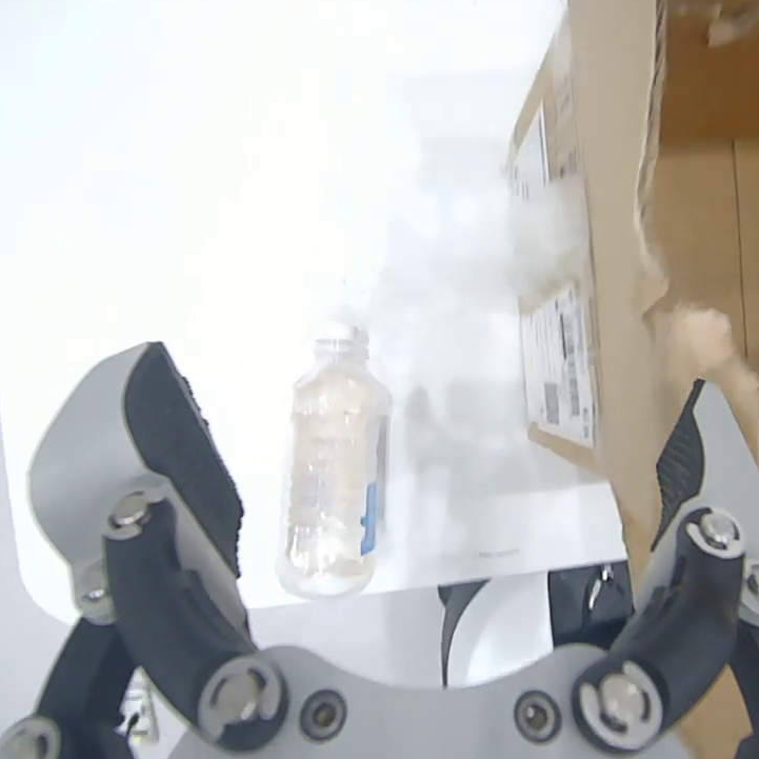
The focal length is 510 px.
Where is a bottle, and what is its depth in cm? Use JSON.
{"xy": [343, 407], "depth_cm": 34.6}
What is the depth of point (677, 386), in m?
0.136
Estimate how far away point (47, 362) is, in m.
0.367
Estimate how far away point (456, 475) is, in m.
0.389
